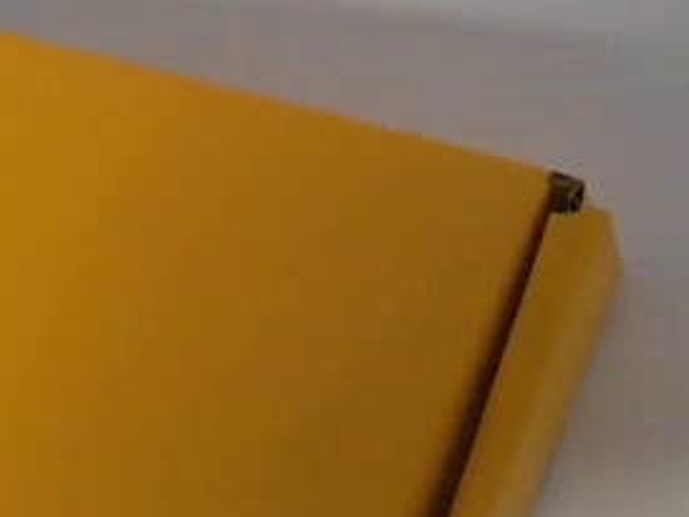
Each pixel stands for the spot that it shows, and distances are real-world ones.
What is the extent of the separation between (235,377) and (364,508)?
26 mm

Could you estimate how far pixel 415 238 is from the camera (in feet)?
0.449

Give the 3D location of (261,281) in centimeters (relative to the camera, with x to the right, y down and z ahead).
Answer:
(-1.2, 0.3, 14.1)

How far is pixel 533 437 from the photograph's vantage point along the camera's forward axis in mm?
138

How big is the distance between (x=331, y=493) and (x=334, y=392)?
1.4 cm

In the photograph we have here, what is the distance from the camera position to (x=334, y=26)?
0.189 meters

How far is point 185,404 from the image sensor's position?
13.8cm

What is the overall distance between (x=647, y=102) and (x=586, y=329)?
0.137 ft

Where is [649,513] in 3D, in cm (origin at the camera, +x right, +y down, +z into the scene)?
(4.6, 3.9, 15.2)

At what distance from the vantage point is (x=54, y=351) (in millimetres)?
146

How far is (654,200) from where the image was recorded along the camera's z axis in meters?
0.162

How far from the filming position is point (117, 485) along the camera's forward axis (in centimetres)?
13.7

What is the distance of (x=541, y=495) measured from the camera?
0.519 ft

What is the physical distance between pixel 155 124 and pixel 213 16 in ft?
0.181

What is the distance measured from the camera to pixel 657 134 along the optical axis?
16.4 centimetres

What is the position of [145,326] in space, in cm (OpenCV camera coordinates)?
(-2.9, 1.0, 14.3)

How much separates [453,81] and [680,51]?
0.122ft
